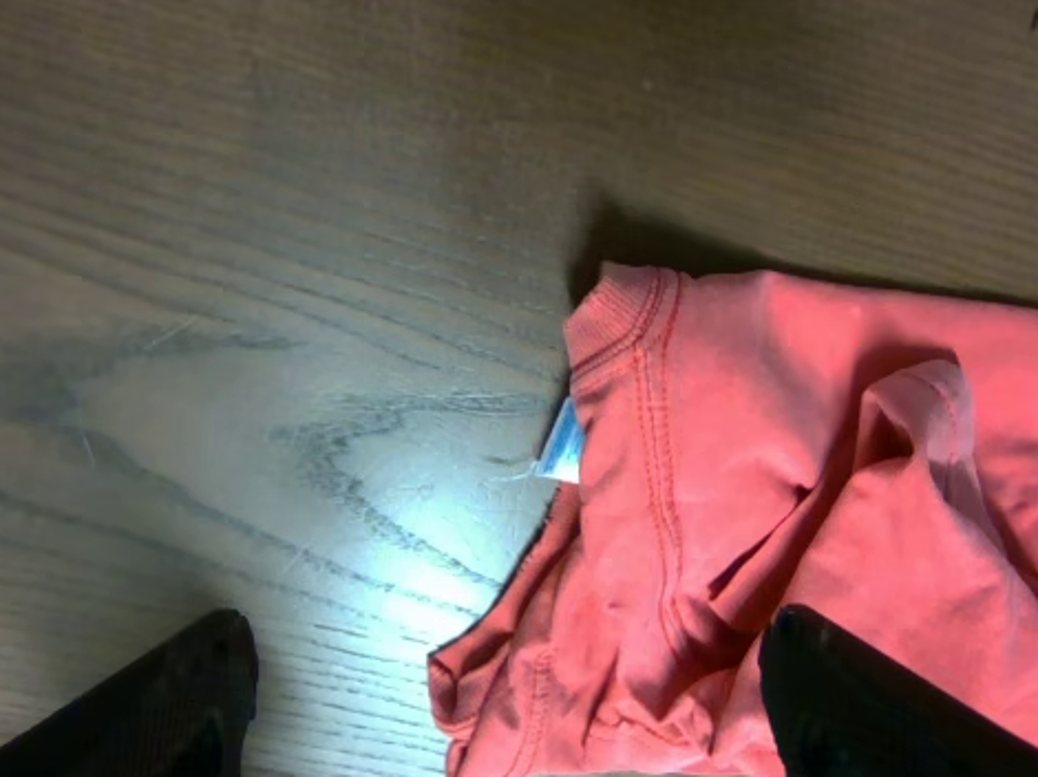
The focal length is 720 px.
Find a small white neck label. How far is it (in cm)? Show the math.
Position in the image: (559, 444)
Opposite edges: (556, 479), (565, 398)
Apparent size = √((565 - 556)² + (479 - 398)²) = 81 px
Actual size ≈ 2.7 cm
Distance = focal length × actual size / apparent size = 720 × 2.7 / 81 = 24.0 cm
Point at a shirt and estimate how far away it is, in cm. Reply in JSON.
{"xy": [904, 480], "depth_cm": 19.1}
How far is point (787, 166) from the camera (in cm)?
21.5
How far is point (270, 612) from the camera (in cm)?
24.7
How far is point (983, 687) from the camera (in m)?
0.201
